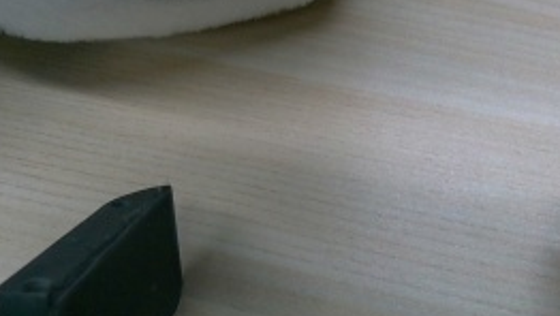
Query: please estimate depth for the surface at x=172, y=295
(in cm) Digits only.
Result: 8.9
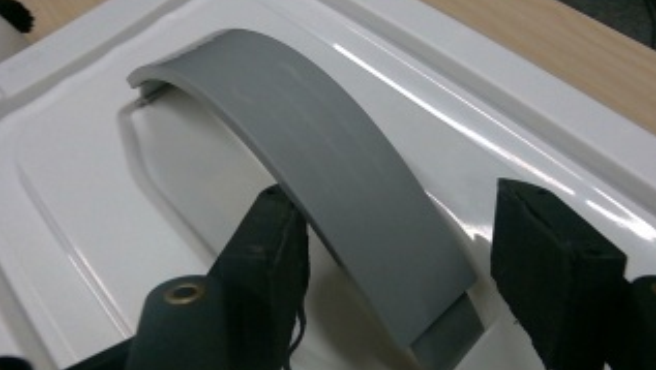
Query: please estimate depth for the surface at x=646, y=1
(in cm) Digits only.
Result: 117.0
